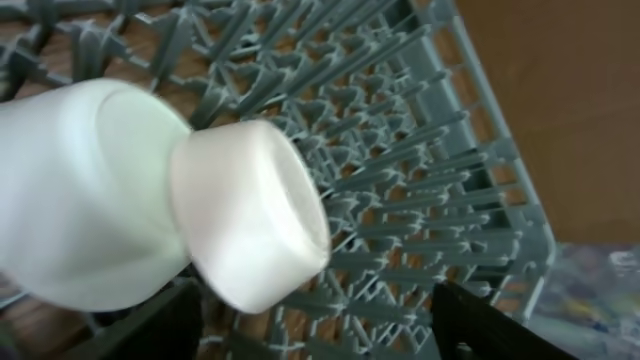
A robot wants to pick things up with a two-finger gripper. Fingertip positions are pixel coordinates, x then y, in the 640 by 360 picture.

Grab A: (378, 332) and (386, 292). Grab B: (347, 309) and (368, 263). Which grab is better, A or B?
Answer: A

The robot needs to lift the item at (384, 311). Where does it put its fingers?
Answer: [[370, 328], [397, 296]]

